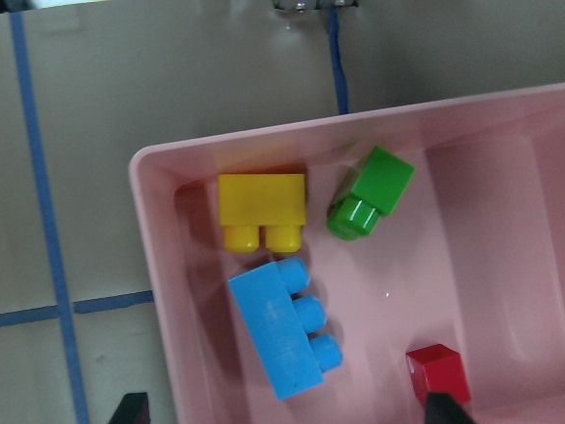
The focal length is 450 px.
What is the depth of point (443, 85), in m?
0.375
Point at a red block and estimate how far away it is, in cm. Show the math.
Pixel: (435, 366)
Endpoints: (412, 383), (464, 370)
Apparent size = sqrt((464 - 412)^2 + (383 - 370)^2) = 54 px
Actual size: about 4.2 cm
Depth = focal length * actual size / apparent size = 450 * 4.2 / 54 = 35.0 cm
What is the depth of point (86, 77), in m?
0.359
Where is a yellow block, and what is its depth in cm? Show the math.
Pixel: (268, 200)
Endpoints: (220, 212), (305, 212)
Apparent size = 305 - 220 = 85 px
Actual size: about 6.3 cm
Depth = focal length * actual size / apparent size = 450 * 6.3 / 85 = 33.4 cm
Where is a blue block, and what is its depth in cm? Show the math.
Pixel: (279, 321)
Endpoints: (263, 266), (314, 385)
Apparent size = sqrt((314 - 263)^2 + (385 - 266)^2) = 129 px
Actual size: about 9.3 cm
Depth = focal length * actual size / apparent size = 450 * 9.3 / 129 = 32.4 cm
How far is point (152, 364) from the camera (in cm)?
35.5
